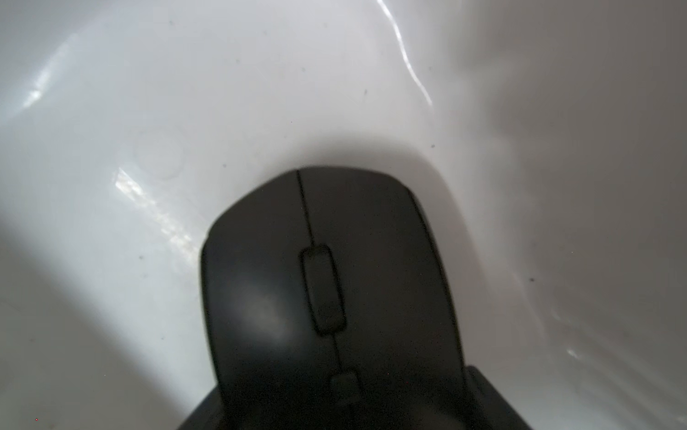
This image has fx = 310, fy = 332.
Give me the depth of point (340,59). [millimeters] 75 mm.
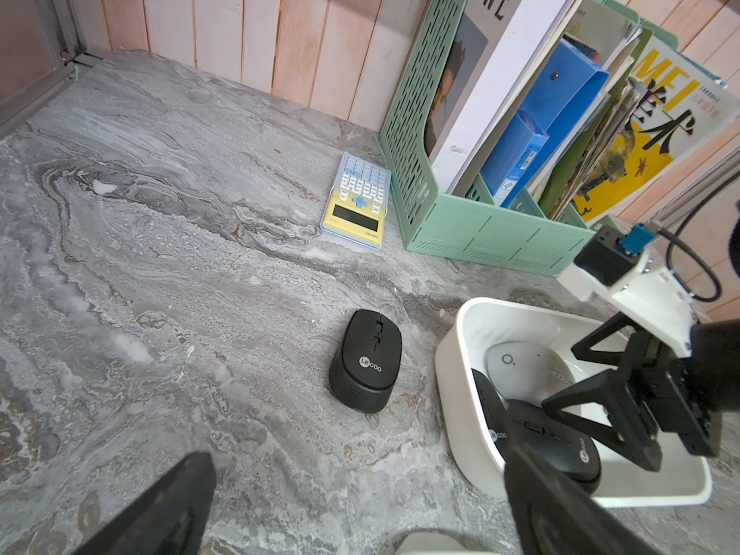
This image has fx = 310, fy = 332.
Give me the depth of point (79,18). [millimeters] 438 mm.
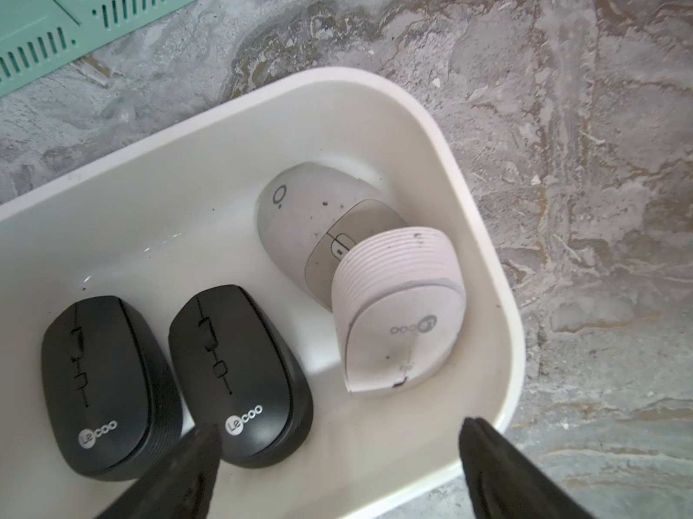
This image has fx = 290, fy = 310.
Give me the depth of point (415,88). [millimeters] 186 mm.
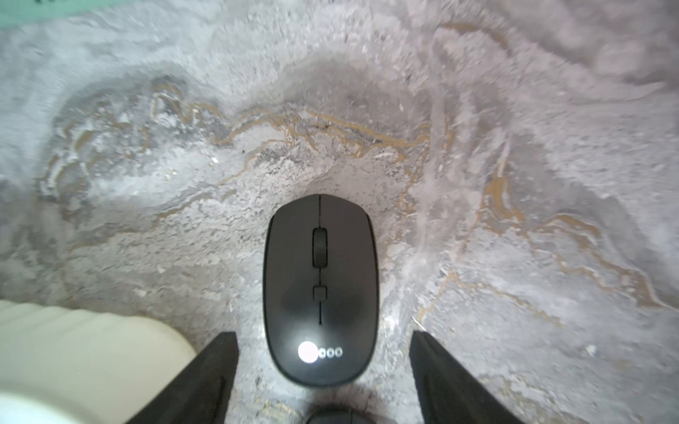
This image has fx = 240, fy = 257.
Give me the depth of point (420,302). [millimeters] 141 mm.
